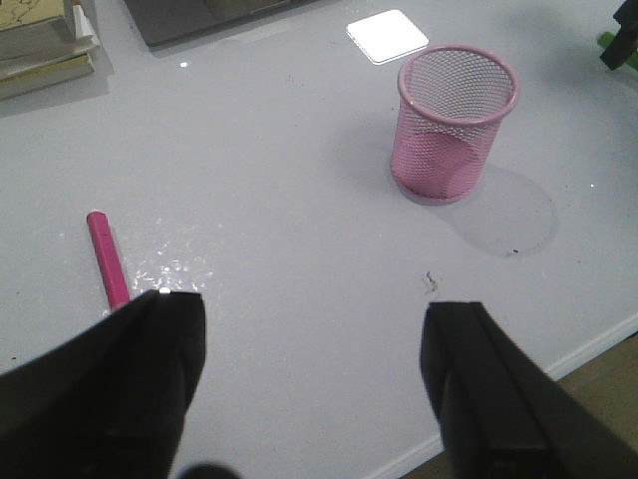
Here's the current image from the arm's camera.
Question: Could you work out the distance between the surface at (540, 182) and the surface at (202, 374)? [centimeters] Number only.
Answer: 32.6

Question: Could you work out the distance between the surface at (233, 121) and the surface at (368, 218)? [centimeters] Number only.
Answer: 17.5

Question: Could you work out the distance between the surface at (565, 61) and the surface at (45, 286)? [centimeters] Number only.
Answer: 54.7

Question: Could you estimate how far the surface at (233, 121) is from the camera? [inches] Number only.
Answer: 19.3

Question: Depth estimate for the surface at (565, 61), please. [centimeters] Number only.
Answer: 52.7

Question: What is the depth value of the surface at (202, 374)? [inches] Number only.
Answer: 13.7

